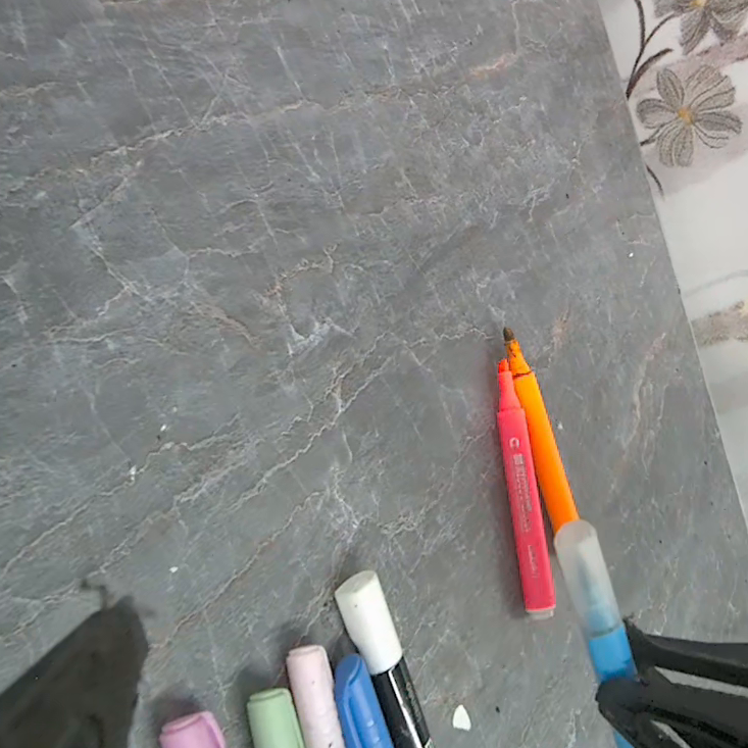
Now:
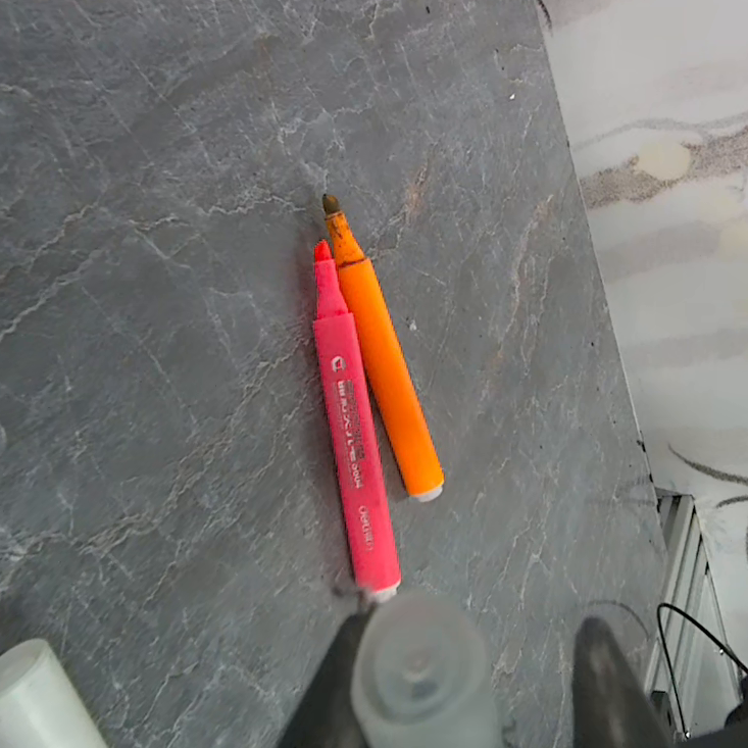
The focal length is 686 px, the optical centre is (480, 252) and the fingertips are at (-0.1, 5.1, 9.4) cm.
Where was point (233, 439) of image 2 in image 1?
[453, 483]
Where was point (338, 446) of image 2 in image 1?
[513, 501]
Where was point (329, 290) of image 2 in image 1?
[508, 392]
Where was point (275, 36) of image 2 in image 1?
[474, 225]
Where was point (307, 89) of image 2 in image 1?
[492, 258]
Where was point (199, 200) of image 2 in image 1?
[435, 329]
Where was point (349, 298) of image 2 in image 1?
[521, 398]
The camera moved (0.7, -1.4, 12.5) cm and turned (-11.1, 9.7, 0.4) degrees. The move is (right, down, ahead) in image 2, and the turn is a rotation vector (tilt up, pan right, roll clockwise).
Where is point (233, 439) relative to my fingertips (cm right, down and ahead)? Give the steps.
In image 1: (453, 483)
Lens distortion: small
Corrected for the turn = (453, 483) rotated by (11.1, -9.7, -0.4) degrees = (339, 346)
Parallax in x = 339 − 233 = 106 px
Pixels from centre = 339 − 480 = -141 px
Depth = (focal length × move right − pixels from centre × move ahead) ÷ parallax = (686 × 0.7 − (-141) × 12.5) ÷ 106 = (480.2 − (-1762.5)) ÷ 106 = 2242.7 ÷ 106 = 21.2 cm
Right of the camera ≈ -7.6 cm
Down from the camera ≈ 5.4 cm
From the fingertips = (right, down, depth) − fingertips = (-7.6, 5.4, 21.2) − (-0.1, 5.1, 9.4) = (-7.5, 0.3, 11.8) cm
Between the fingers? no
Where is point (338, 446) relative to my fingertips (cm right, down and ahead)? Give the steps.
In image 1: (513, 501)
Lens distortion: small, but non-square pixels can throw off triangulation
Depth by eye ≈ 24.3 cm
Right of the camera ≈ -5.0 cm
Down from the camera ≈ 6.4 cm
From the fingertips = (right, down, depth) − fingertips = (-5.0, 6.4, 24.3) − (-0.1, 5.1, 9.4) = (-4.9, 1.3, 14.9) cm
Between the fingers? no
